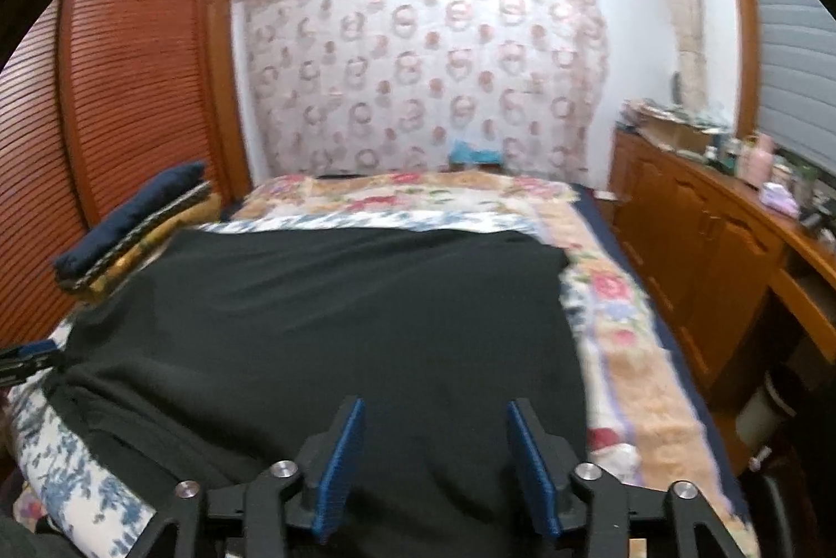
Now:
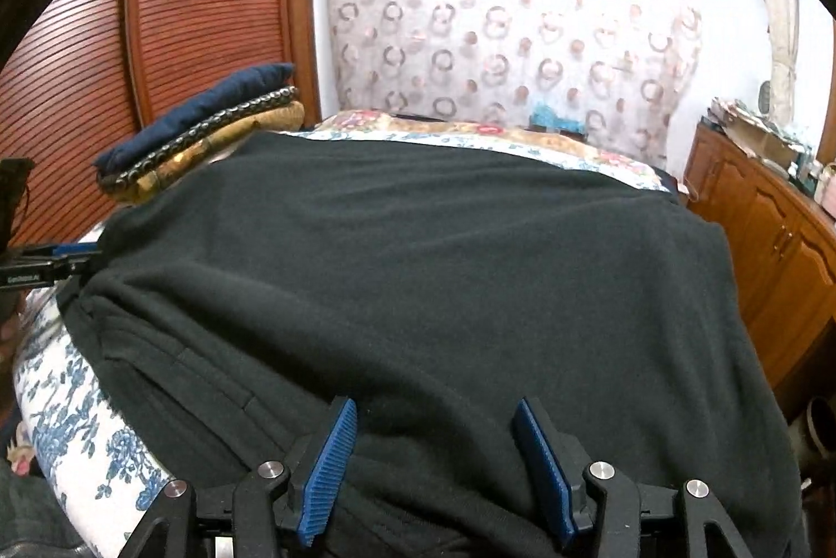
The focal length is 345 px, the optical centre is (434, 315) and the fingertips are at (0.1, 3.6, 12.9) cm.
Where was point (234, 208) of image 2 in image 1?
[167, 307]
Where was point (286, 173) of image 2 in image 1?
[202, 273]
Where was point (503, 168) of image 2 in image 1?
[363, 244]
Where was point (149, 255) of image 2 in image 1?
[108, 350]
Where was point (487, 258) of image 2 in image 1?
[349, 326]
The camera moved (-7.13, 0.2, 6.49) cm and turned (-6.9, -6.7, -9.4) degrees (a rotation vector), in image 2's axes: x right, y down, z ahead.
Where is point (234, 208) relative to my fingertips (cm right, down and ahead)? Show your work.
Same point in image 1: (167, 307)
Lens distortion: too large to triangulate
Estimated depth ≈ 22.3 cm
Right of the camera ≈ -15.4 cm
Down from the camera ≈ -8.2 cm
Offset = (right, down, depth) − fingertips = (-15.4, -8.2, 22.3) − (0.1, 3.6, 12.9) = (-15.5, -11.8, 9.4) cm
Is that point where the fingertips would close? no
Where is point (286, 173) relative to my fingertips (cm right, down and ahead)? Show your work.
Same point in image 1: (202, 273)
Lens distortion: too large to triangulate
Estimated depth ≈ 26.3 cm
Right of the camera ≈ -13.0 cm
Down from the camera ≈ -12.4 cm
Offset = (right, down, depth) − fingertips = (-13.0, -12.4, 26.3) − (0.1, 3.6, 12.9) = (-13.1, -16.0, 13.4) cm
Is that point where the fingertips would close? no
